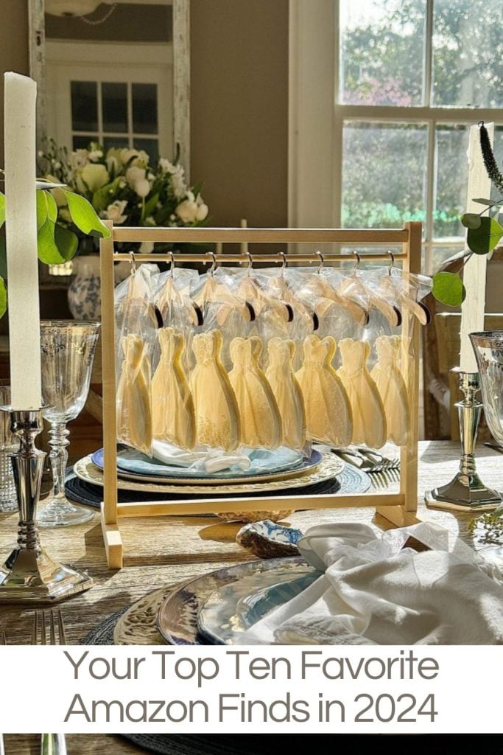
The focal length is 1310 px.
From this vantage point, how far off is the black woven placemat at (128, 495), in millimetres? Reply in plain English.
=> The black woven placemat at (128, 495) has a depth from the camera of 1551 mm.
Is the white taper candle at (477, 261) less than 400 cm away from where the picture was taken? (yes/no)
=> Yes
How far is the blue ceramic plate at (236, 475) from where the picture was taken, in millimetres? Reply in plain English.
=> Relative to the camera, the blue ceramic plate at (236, 475) sits at a depth of 1514 mm.
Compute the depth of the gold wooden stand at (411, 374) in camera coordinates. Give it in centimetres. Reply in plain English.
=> The gold wooden stand at (411, 374) is at a depth of 147.7 cm.
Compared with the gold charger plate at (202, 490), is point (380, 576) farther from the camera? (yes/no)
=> No
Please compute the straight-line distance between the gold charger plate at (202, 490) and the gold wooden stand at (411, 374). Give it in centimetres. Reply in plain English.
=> As the crow flies, the gold charger plate at (202, 490) to the gold wooden stand at (411, 374) is 27.0 cm.
